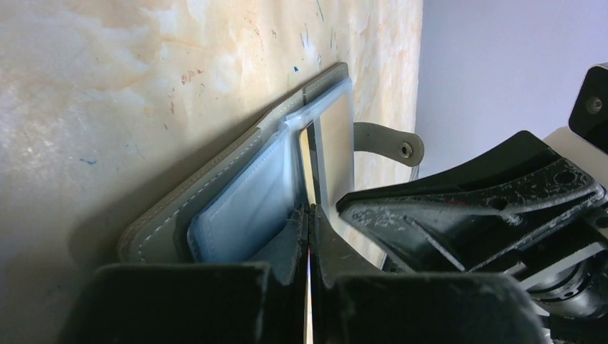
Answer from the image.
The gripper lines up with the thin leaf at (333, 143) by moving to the right.
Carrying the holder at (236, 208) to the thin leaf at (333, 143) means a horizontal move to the right in the frame.
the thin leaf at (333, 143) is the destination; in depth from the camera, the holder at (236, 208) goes farther
